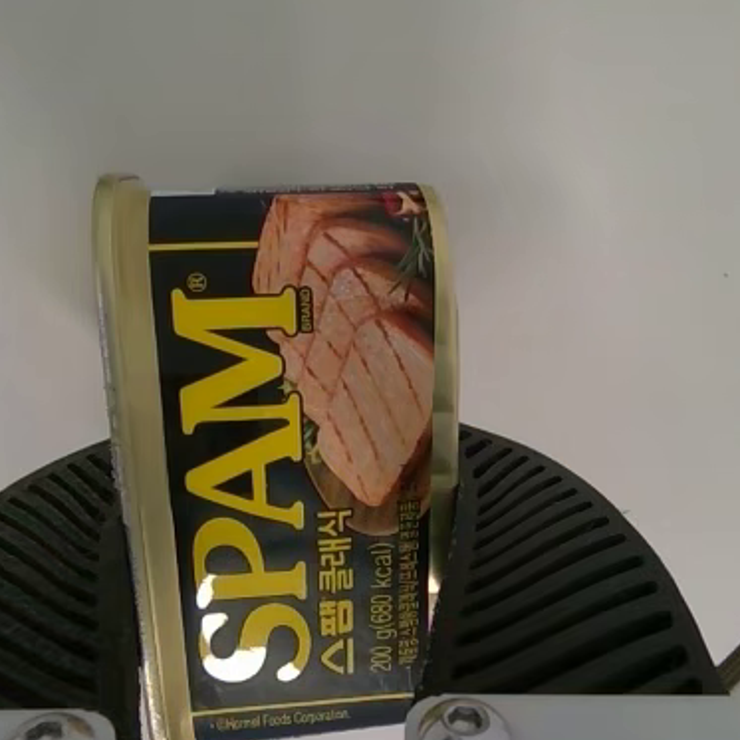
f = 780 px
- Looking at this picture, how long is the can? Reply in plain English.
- 0.076 m or so.
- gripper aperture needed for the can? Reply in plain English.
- 0.045 m or so.
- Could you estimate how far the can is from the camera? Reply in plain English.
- It's roughly 0.099 m from the lens.
